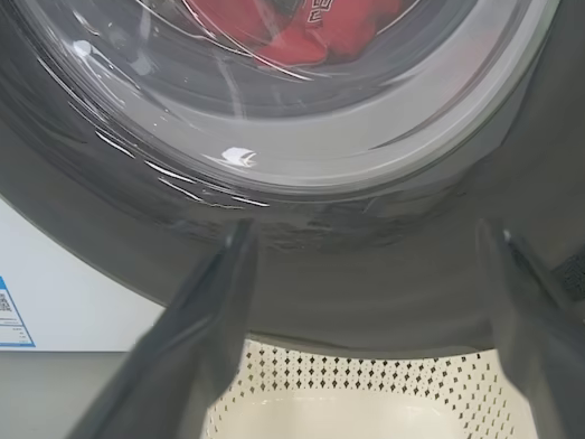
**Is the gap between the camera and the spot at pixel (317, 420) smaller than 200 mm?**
No

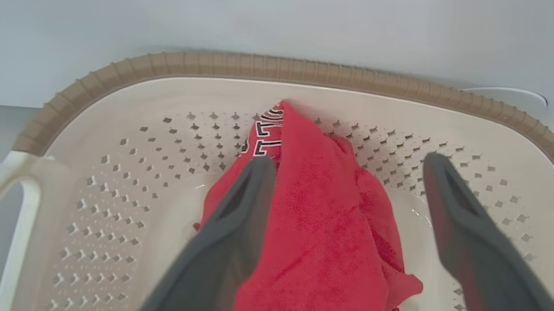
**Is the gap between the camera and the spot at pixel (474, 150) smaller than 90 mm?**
No

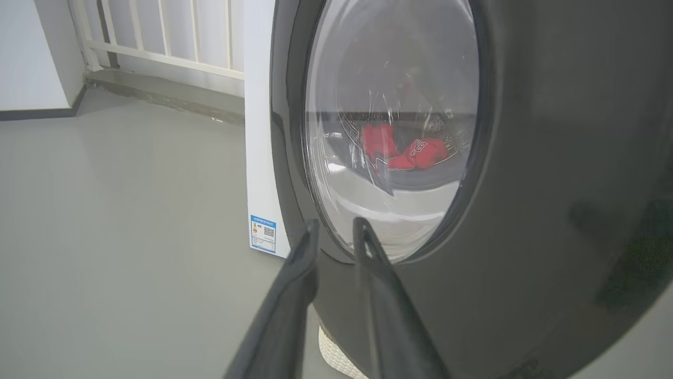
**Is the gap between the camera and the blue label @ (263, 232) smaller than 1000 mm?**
Yes

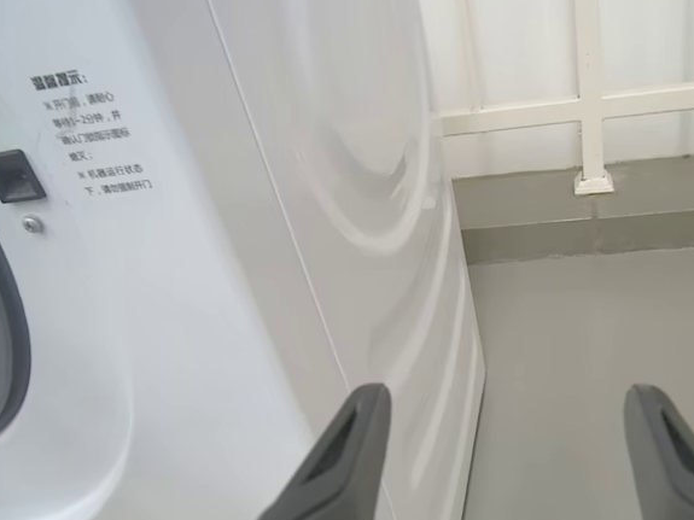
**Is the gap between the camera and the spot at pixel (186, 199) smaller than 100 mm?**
No

